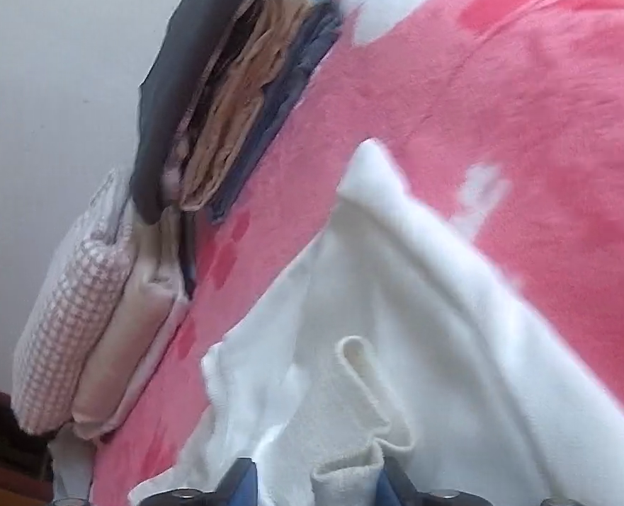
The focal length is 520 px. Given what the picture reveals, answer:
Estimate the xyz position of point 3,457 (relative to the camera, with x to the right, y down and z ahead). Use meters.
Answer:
(-1.720, 1.058, 2.409)

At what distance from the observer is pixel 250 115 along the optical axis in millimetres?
462

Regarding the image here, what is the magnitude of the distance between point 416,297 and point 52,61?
4.574 feet

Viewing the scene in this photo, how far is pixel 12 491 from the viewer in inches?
86.10

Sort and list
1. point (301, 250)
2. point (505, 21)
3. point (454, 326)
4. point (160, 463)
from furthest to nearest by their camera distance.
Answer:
point (160, 463) → point (301, 250) → point (505, 21) → point (454, 326)

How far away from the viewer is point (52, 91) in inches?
50.35

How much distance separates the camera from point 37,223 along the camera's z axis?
148.2cm

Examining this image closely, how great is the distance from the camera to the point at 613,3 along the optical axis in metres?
0.176

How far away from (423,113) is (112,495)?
20.59 inches

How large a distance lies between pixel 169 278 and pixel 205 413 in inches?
8.60

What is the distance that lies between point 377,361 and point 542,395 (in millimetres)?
58

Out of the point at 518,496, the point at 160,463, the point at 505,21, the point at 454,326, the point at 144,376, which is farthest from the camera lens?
the point at 144,376

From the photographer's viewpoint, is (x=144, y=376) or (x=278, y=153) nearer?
(x=278, y=153)

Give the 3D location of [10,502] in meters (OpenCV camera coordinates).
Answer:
(-1.514, 1.172, 2.103)

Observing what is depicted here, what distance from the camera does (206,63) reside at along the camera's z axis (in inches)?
16.40

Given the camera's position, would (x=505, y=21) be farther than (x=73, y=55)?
No

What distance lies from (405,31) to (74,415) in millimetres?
551

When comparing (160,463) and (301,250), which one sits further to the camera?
(160,463)

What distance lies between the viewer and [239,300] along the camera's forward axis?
39.0 centimetres

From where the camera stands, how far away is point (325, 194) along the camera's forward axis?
31.4cm

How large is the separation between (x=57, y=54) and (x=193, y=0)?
3.214 feet

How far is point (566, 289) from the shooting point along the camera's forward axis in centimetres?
13.7

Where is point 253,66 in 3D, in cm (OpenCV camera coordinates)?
(-4.9, -16.1, 43.4)
